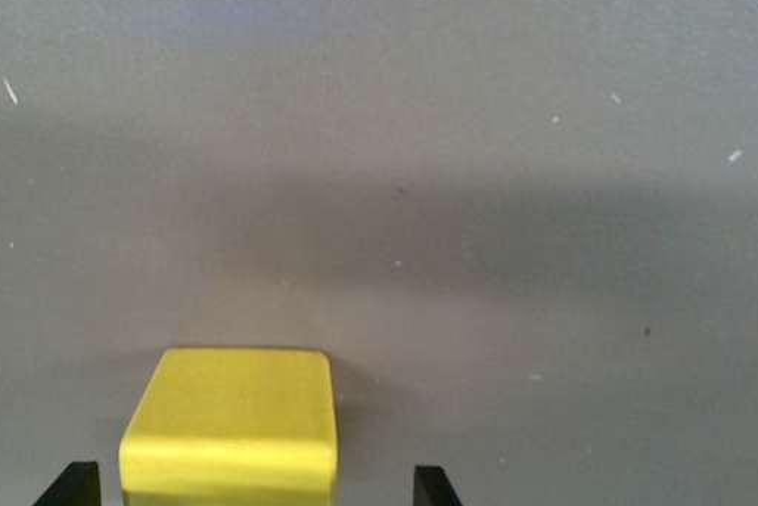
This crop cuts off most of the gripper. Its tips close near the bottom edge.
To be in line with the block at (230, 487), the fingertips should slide 0.2 inches left.
